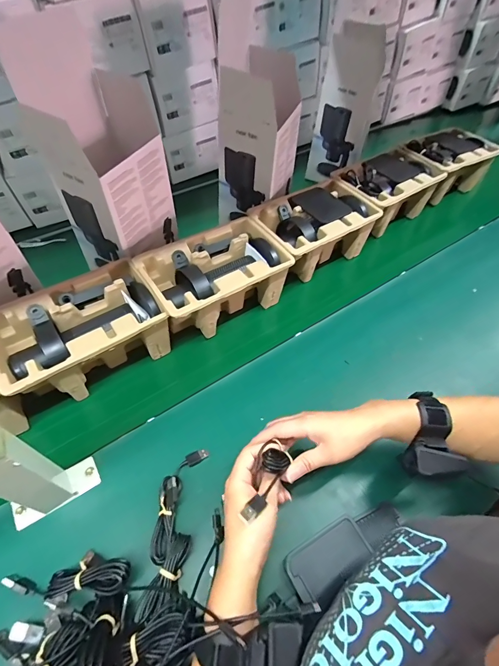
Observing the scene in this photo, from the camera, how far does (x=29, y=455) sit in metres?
0.35

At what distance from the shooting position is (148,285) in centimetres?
51.0

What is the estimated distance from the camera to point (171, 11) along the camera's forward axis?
612 mm

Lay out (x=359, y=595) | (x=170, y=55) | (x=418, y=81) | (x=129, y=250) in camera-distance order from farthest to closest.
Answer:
(x=418, y=81)
(x=170, y=55)
(x=129, y=250)
(x=359, y=595)

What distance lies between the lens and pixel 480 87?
48.07 inches

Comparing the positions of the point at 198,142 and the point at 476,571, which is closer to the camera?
the point at 476,571

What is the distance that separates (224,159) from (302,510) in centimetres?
60.9

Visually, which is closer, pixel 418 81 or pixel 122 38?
pixel 122 38

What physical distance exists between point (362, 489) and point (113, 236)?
0.52m

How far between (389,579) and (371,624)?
0.116ft

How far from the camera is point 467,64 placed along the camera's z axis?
117.3cm

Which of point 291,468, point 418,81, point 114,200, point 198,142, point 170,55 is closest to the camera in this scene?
point 291,468

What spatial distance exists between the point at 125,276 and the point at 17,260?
0.17 metres

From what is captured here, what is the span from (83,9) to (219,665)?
0.88 meters

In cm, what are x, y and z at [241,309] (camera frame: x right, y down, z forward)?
(-1.6, -4.2, 61.8)

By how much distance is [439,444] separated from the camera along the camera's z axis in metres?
0.38

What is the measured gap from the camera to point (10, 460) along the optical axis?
30.5 centimetres

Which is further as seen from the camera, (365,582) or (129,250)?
(129,250)

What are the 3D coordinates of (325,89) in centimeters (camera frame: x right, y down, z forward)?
(16.8, -54.2, 74.9)

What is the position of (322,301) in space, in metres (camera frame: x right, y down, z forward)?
(0.153, -0.066, 0.703)

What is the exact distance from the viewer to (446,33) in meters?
1.08

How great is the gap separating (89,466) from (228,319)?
0.31 meters

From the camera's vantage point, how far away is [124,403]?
1.824 ft
